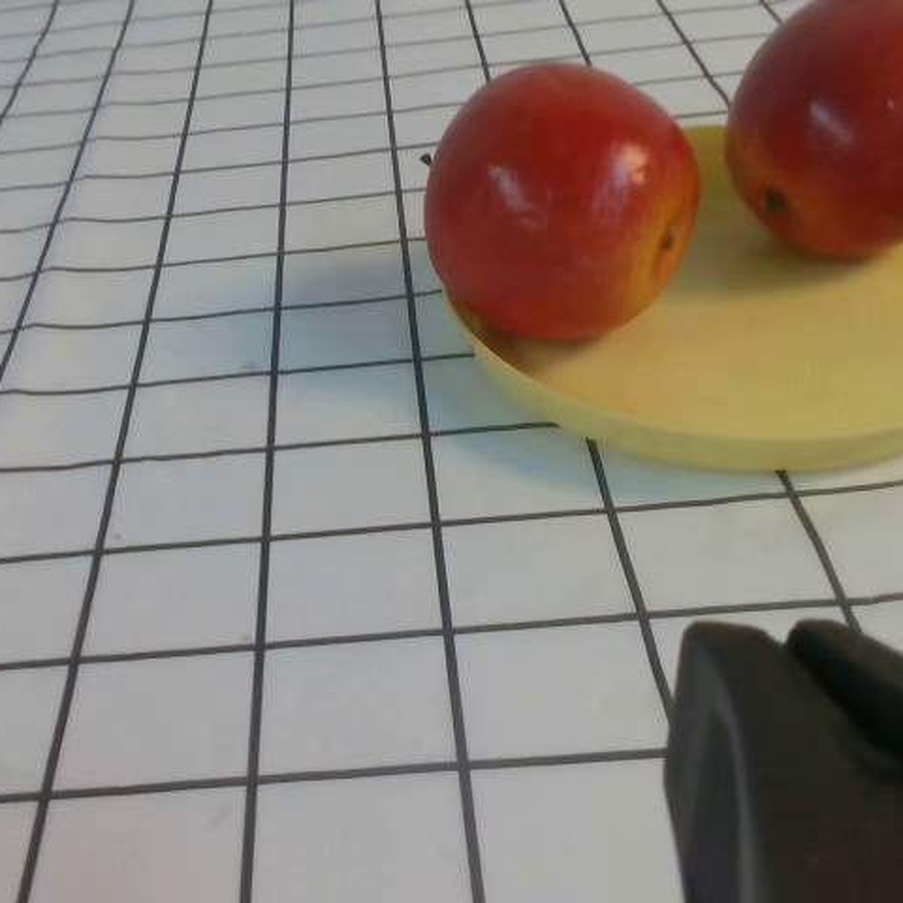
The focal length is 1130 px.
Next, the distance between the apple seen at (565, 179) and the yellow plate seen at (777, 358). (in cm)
9.1 centimetres or so.
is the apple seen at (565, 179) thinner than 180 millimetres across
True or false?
True.
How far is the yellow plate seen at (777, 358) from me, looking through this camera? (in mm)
It's about 351 millimetres away.
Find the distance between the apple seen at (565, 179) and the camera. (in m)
Roughly 0.320 metres.
